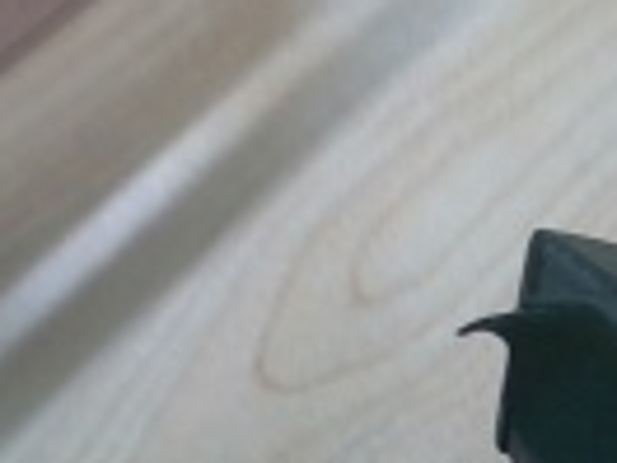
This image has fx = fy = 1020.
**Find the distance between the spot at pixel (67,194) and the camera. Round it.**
~17 centimeters

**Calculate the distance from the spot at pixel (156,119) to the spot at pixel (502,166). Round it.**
~6 centimeters

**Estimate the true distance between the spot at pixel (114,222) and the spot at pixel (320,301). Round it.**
~4 centimeters

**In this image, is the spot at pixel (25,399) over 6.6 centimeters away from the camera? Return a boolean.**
True

